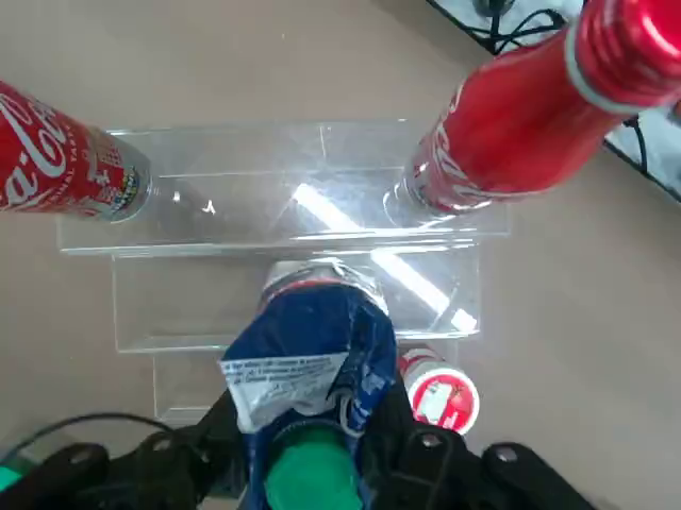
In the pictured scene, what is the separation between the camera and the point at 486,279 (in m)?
0.41

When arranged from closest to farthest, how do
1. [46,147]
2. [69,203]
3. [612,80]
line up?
[612,80] → [46,147] → [69,203]

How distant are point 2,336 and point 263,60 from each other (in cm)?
38.0

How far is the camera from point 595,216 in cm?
41.3

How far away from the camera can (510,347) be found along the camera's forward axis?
417 mm

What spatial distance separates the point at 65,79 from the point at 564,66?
465 millimetres

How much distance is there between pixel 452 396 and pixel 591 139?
0.23 m

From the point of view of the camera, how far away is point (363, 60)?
1.325 ft

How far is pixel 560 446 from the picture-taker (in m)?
0.42

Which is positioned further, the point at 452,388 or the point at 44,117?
the point at 452,388

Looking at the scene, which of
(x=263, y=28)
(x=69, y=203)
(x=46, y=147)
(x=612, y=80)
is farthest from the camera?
(x=263, y=28)

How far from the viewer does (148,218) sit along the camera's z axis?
25.6cm

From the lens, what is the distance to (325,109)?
40.5 centimetres

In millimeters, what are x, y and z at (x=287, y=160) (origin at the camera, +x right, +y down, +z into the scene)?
(-35, -61, 256)

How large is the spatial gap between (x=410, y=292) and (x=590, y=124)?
8.87 inches

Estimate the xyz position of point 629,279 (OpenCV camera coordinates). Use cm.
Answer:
(29.1, 2.1, 41.6)

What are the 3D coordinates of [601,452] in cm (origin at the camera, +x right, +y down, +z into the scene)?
(26.8, 20.0, 42.3)

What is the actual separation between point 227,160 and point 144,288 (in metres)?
0.22

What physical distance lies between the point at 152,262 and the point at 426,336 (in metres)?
0.27

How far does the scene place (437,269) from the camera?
322 millimetres

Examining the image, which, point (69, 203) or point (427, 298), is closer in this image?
point (69, 203)

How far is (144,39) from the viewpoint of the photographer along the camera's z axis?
40.0 centimetres

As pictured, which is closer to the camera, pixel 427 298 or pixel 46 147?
pixel 46 147
